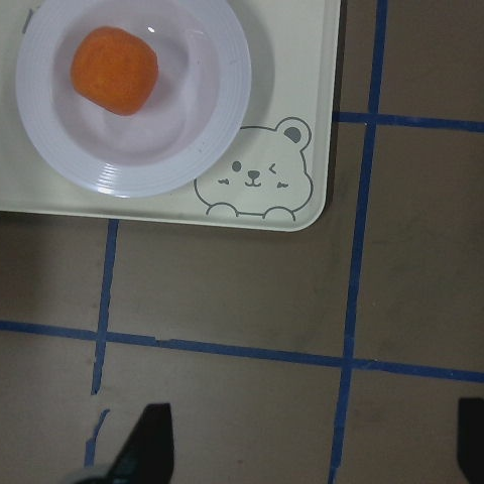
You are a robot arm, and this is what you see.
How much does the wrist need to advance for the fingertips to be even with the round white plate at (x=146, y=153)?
319 millimetres
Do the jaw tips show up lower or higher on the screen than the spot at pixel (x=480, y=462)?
higher
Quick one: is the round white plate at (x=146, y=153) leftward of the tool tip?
yes
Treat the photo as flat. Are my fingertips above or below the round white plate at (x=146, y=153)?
below
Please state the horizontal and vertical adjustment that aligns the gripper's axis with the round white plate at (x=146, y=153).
143 millimetres left; 111 millimetres up
